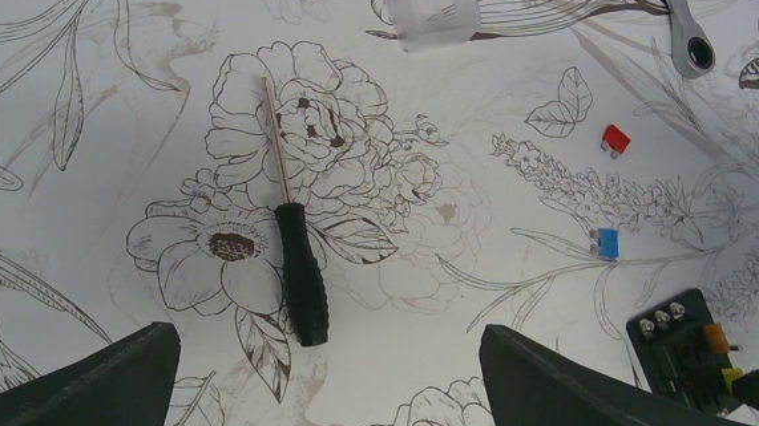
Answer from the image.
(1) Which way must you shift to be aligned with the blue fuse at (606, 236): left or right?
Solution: Right.
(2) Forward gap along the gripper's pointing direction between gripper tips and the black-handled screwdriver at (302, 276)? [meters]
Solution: 0.084 m.
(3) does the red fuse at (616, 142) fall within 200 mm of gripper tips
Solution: No.
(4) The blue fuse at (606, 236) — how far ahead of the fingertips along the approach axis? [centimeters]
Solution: 15.4 cm.
